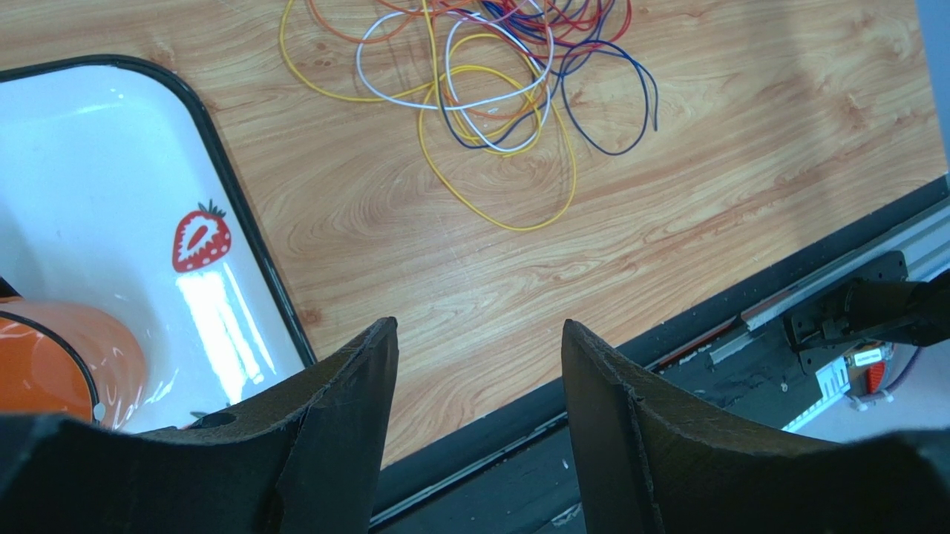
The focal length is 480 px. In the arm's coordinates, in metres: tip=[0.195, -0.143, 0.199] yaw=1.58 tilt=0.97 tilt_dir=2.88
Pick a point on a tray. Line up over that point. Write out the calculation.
Tray: pixel (111, 167)
Spot straight below the gripper: (376, 309)
Error right in the picture: about -0.151 m
Error up in the picture: about 0.079 m
Picture right, in the arm's axes = (cos(yaw), sin(yaw)) = (cos(1.58), sin(1.58)) = (-0.009, 1.000)
Picture up, in the arm's axes = (-sin(yaw), cos(yaw)) = (-1.000, -0.009)
Move = error right * picture right + error up * picture up = -0.151 * (-0.009, 1.000) + 0.079 * (-1.000, -0.009) = (-0.078, -0.152) m
Goal = tip + move = (0.195, -0.143) + (-0.078, -0.152) = (0.117, -0.295) m
Distance to move = sqrt((-0.078)^2 + (-0.152)^2) = 0.171 m
Lined up before moving (within 0.02 m)? 0.171 >= 0.02, so no
